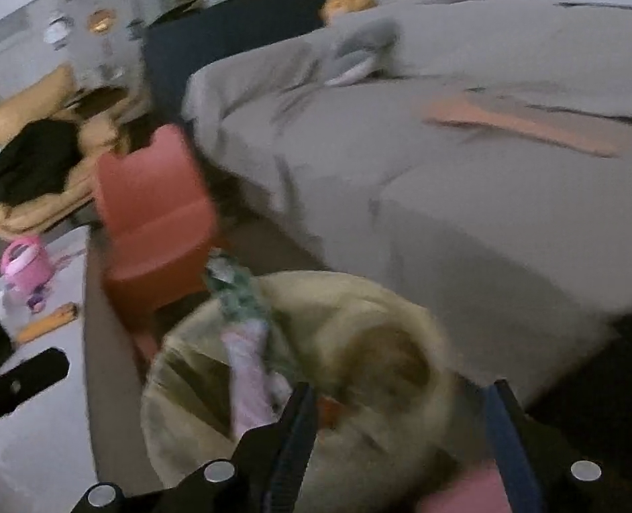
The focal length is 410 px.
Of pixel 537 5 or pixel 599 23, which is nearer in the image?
pixel 599 23

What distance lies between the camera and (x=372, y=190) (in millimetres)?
733

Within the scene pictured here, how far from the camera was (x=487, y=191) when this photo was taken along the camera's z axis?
59.8cm

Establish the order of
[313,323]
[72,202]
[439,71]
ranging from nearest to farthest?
[313,323] → [439,71] → [72,202]

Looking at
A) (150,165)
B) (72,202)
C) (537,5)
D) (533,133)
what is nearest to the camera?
(533,133)

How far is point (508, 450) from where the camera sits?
82mm

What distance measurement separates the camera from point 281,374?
0.321m

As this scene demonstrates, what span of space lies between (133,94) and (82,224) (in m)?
1.682

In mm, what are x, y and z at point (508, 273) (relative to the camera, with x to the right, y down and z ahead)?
(240, 19, 480)

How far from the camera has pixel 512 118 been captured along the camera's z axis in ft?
2.467

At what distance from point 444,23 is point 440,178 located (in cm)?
78.3

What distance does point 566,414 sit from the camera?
225 mm

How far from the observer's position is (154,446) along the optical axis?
269mm

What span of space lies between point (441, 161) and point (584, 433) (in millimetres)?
599

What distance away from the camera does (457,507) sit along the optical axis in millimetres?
198

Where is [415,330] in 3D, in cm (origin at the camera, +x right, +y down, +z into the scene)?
(7.5, 5.7, 30.7)

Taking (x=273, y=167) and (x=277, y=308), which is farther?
(x=273, y=167)

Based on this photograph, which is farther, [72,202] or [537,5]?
[72,202]

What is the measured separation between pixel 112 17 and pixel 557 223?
218.54 inches

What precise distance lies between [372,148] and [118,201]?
0.737 m

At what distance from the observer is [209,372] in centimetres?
36.4

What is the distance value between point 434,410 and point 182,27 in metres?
1.870

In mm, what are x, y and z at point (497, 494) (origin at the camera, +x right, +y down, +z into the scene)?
(100, 139, 196)
